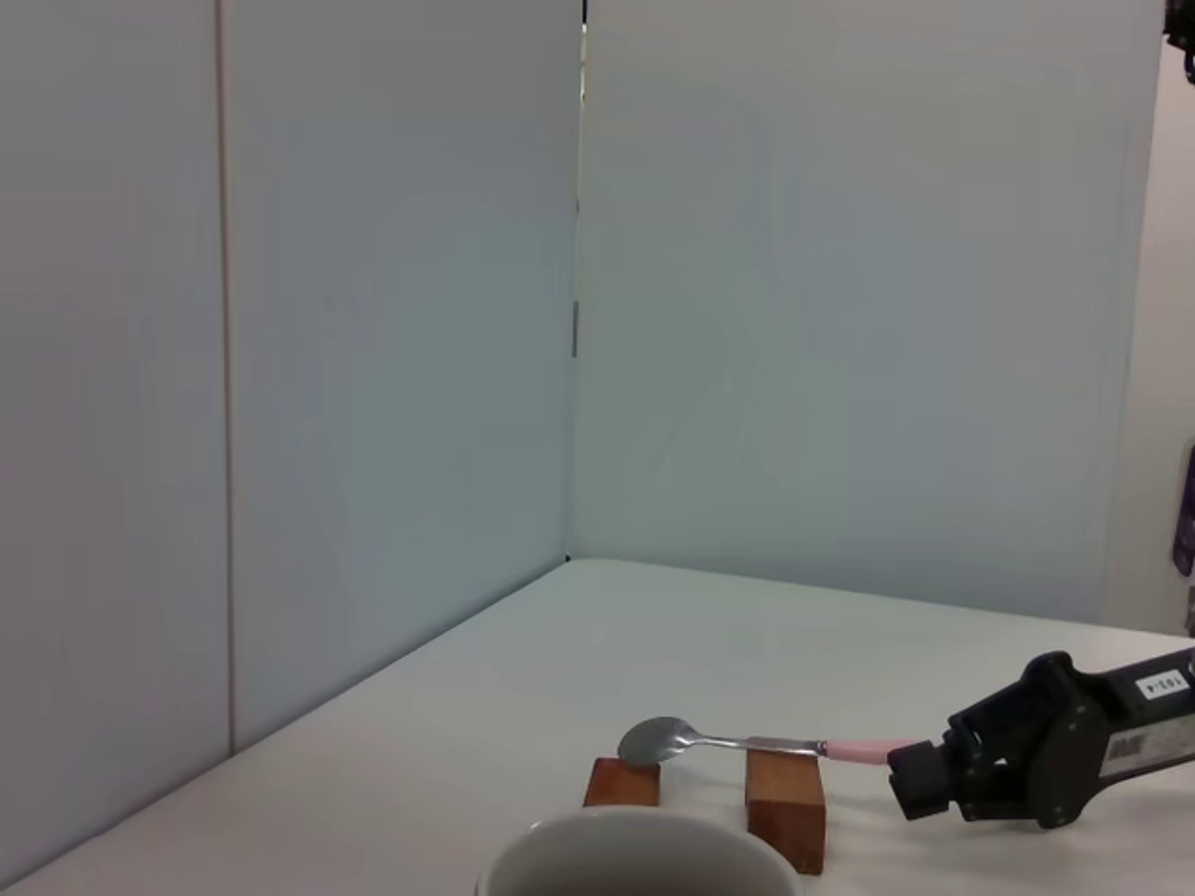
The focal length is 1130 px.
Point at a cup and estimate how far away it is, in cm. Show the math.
Position in the image: (611, 850)
Edges: (505, 851), (775, 851)
Apparent size = 775 - 505 = 270 px
Real size: about 6.9 cm
Distance from the camera = focal length * real size / apparent size = 1130 * 6.9 / 270 = 28.9 cm
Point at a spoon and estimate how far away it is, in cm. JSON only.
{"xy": [654, 742], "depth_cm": 50.6}
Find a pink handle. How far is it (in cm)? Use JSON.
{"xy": [844, 751], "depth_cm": 51.6}
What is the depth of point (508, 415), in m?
0.78
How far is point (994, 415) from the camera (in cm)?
80.7
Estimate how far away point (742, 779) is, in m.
0.53
